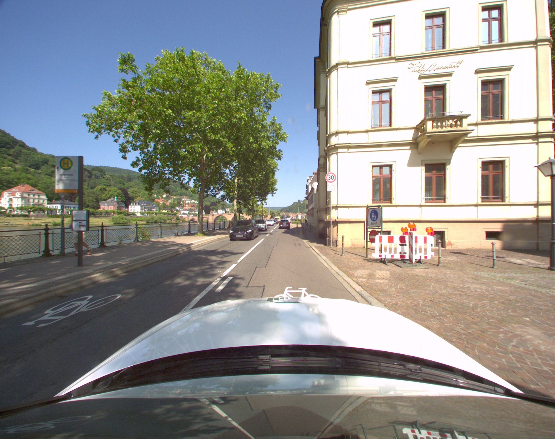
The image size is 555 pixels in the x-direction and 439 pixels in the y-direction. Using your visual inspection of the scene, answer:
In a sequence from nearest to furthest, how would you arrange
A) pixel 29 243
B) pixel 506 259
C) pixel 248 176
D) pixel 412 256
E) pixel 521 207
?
pixel 412 256, pixel 29 243, pixel 506 259, pixel 521 207, pixel 248 176

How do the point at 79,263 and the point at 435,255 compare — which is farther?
the point at 435,255

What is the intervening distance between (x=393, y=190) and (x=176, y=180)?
18.6 meters

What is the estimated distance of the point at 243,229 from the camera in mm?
15454

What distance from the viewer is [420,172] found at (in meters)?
11.2

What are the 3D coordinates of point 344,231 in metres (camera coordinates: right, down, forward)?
(3.55, 0.72, 11.65)

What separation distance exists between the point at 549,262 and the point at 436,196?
5.24 meters

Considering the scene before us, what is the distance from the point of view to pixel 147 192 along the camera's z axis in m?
20.2

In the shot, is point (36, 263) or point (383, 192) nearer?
point (36, 263)

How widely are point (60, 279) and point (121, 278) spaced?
124cm

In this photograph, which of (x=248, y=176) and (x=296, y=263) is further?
(x=248, y=176)

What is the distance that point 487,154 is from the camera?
10.7 m

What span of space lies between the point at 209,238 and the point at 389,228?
1246 centimetres

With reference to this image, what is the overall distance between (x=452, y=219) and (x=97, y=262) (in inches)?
624

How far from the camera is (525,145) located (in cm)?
1042

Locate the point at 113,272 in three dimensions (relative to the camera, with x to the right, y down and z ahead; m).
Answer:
(-4.87, 1.55, 6.01)

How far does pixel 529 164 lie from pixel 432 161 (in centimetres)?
446

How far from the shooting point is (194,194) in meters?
30.6

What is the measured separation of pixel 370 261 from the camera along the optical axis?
25.9 feet

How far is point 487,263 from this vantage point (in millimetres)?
7597

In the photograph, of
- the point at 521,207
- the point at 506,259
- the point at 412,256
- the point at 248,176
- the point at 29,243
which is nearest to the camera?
the point at 412,256

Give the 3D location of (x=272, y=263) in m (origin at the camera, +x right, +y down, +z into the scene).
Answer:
(-0.33, 1.58, 7.36)

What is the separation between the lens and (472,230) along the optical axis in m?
10.8
